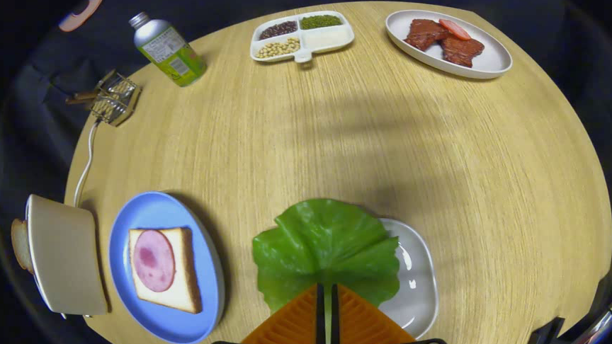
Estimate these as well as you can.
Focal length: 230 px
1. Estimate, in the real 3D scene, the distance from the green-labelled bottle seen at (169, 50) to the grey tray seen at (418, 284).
18in
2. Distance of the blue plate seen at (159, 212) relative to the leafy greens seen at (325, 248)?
8in
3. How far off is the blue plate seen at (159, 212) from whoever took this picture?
9in
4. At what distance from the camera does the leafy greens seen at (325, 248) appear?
6in
